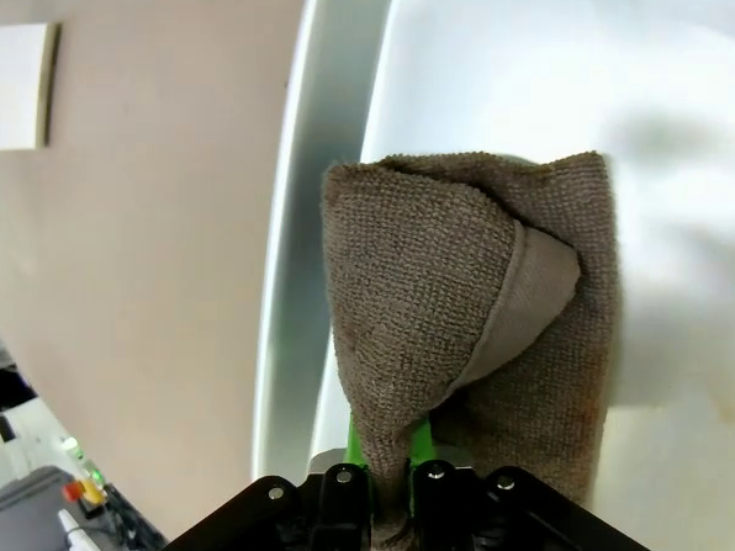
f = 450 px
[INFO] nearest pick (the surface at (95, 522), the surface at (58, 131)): The surface at (58, 131)
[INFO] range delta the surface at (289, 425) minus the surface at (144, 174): -4.2cm
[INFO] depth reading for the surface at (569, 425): 12.4cm
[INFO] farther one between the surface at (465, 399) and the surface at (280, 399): The surface at (280, 399)
